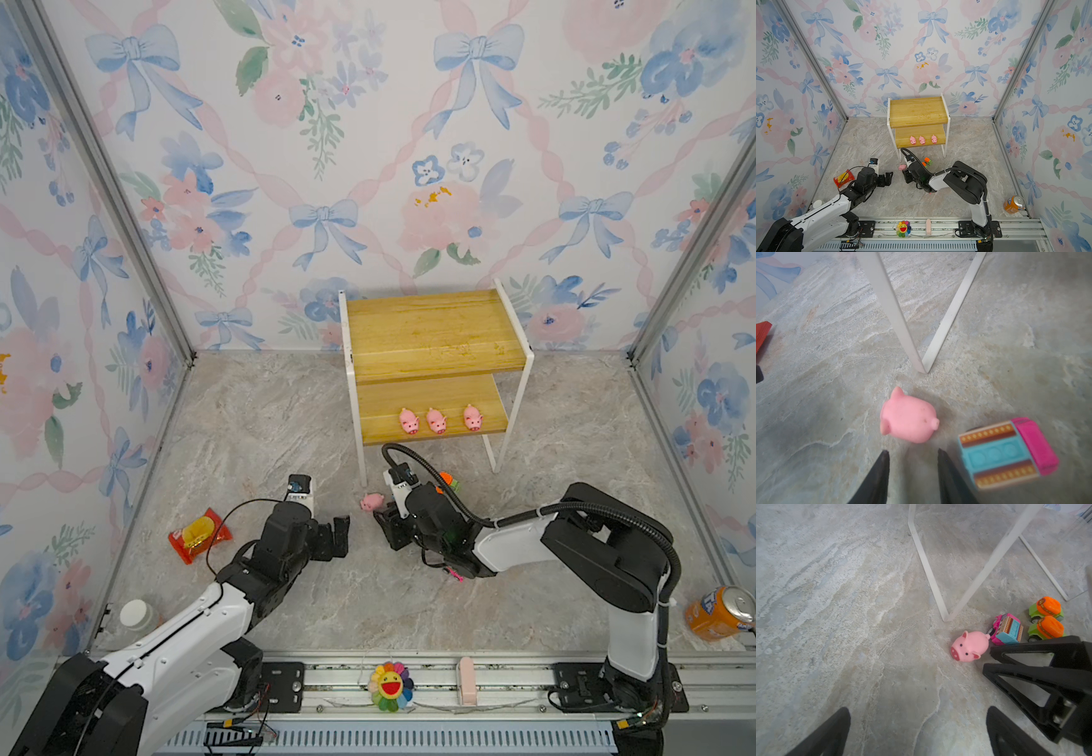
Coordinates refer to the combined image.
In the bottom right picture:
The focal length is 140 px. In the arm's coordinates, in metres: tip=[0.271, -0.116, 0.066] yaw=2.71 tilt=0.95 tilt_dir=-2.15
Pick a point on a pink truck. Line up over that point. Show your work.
Pink truck: at (1007, 632)
Going straight down, the gripper lands at: (905, 712)
Offset right in the picture: about 0.118 m
Offset up in the picture: about 0.081 m
Picture right, in the arm's axes = (cos(yaw), sin(yaw)) = (cos(2.71), sin(2.71)) = (-0.908, 0.418)
Picture up, in the arm's axes = (-sin(yaw), cos(yaw)) = (-0.418, -0.908)
Move = offset right * picture right + offset up * picture up = 0.118 * (-0.908, 0.418) + 0.081 * (-0.418, -0.908) = (-0.141, -0.024) m
New position = tip + move = (0.271, -0.116) + (-0.141, -0.024) = (0.130, -0.140) m
Distance to move = sqrt((-0.141)^2 + (-0.024)^2) = 0.143 m
Lined up before moving (within 0.02 m)? 0.143 >= 0.02, so no
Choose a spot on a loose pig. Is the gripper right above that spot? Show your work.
Loose pig: at (970, 646)
Going straight down, the gripper lands at: (905, 712)
Offset right in the picture: about 0.069 m
Offset up in the picture: about 0.063 m
Picture right, in the arm's axes = (cos(yaw), sin(yaw)) = (cos(2.71), sin(2.71)) = (-0.908, 0.418)
Picture up, in the arm's axes = (-sin(yaw), cos(yaw)) = (-0.418, -0.908)
Move = offset right * picture right + offset up * picture up = 0.069 * (-0.908, 0.418) + 0.063 * (-0.418, -0.908) = (-0.089, -0.028) m
New position = tip + move = (0.271, -0.116) + (-0.089, -0.028) = (0.182, -0.144) m
Distance to move = sqrt((-0.089)^2 + (-0.028)^2) = 0.093 m
Lined up (within 0.02 m)? 0.093 >= 0.02, so no
